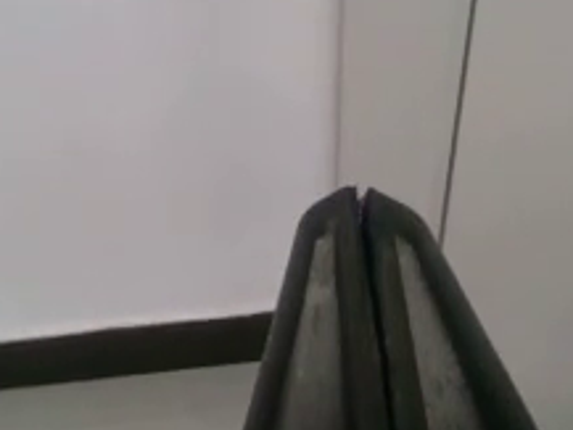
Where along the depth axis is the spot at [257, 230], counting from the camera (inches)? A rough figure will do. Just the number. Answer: 32
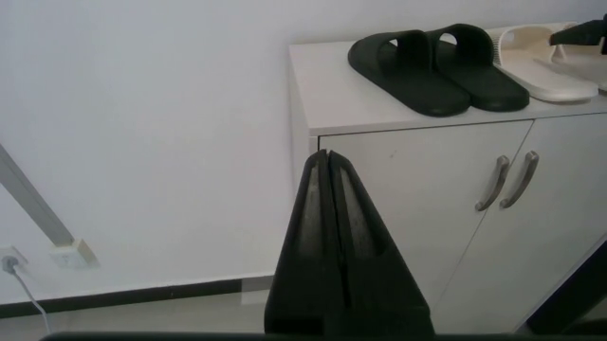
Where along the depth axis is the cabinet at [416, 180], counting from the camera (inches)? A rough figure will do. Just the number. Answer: 14
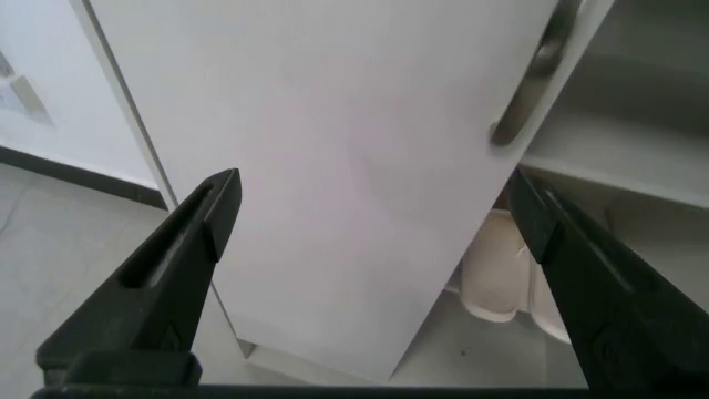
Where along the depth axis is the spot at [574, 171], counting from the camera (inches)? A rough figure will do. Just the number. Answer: 12
